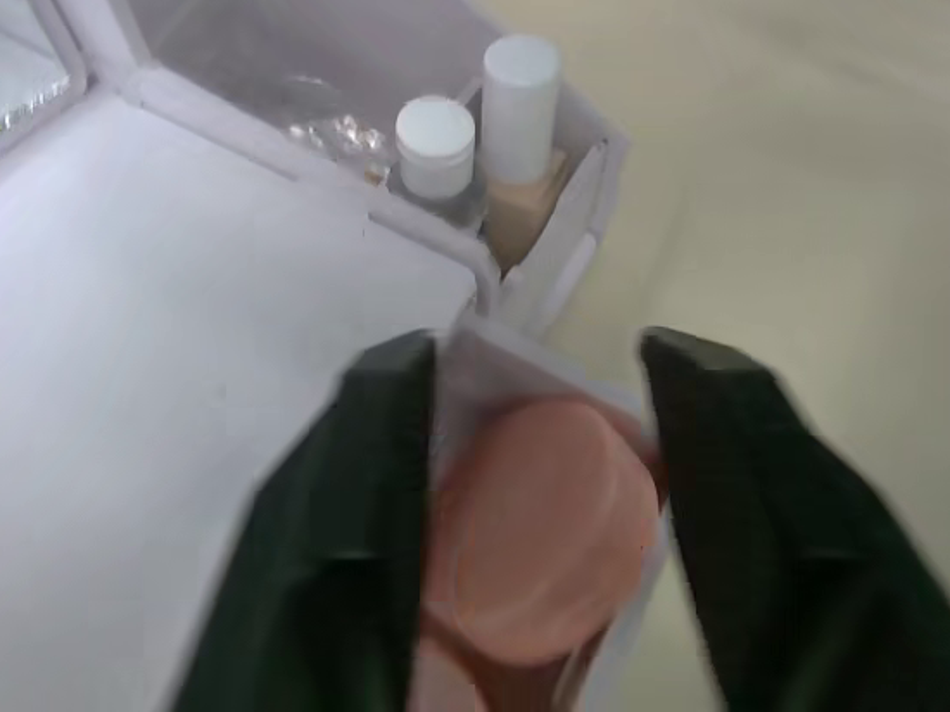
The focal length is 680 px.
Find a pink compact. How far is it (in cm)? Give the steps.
Location: (546, 512)
Opposite edges: (465, 638), (614, 430)
Apparent size = √((614 − 465)² + (638 − 430)²) = 256 px
Physical size ≈ 5.2 cm
Depth = focal length × physical size ÷ apparent size = 680 × 5.2 ÷ 256 = 13.8 cm
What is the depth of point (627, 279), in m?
0.32
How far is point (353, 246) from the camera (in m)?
0.17
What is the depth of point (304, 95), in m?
0.31
